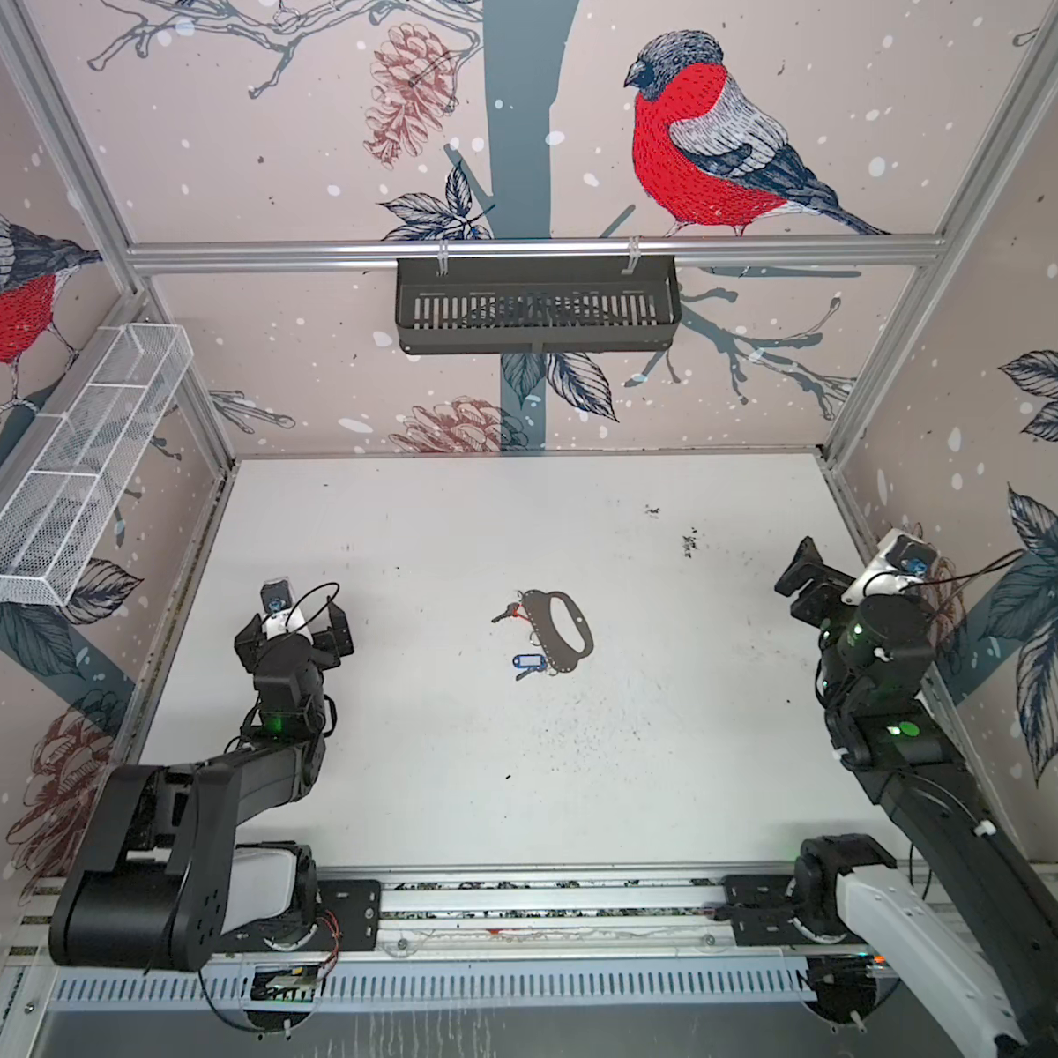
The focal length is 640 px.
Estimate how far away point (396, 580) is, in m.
1.07
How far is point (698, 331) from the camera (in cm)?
110.1
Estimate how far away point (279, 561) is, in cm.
110.8
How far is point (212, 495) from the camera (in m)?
1.27
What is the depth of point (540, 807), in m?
0.83
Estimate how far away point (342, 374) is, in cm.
115.8
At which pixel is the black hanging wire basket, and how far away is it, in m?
(493, 305), 1.107 m
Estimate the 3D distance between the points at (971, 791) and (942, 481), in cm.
57.4
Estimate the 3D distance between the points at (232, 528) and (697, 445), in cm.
90.9
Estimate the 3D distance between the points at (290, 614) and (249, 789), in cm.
24.2
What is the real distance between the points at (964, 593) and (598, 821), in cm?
62.1
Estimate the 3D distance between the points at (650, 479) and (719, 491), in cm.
12.8
